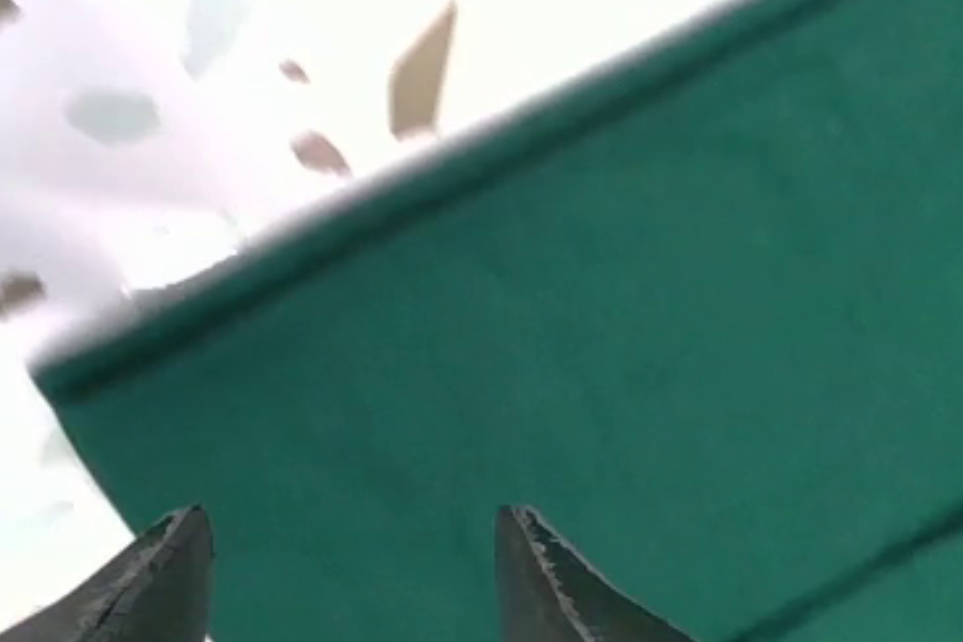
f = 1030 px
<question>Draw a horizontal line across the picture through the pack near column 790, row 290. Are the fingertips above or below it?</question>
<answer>Below.</answer>
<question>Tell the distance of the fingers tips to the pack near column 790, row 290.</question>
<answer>~13.5 cm.</answer>
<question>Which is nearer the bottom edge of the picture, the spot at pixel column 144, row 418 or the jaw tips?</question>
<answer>The jaw tips.</answer>
